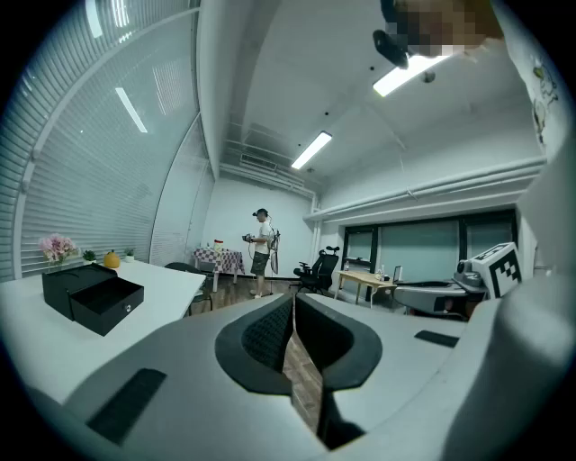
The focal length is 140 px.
Prompt: Estimate how far from the lens the surface at (273, 199) is. In meters, please. Answer in a sentence.
Response: The surface at (273, 199) has a depth from the camera of 4.25 meters.

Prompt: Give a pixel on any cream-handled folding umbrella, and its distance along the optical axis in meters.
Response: This photo doesn't show any cream-handled folding umbrella.

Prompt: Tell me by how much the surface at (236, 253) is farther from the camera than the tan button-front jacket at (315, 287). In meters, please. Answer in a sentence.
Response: I can't spot any tan button-front jacket.

Prompt: distance from camera to the person at (261, 251)? In meters, please. Answer in a sentence.
Response: In camera coordinates, the person at (261, 251) has a depth of 2.36 meters.

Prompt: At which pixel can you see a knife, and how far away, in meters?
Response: This photo doesn't show any knife.

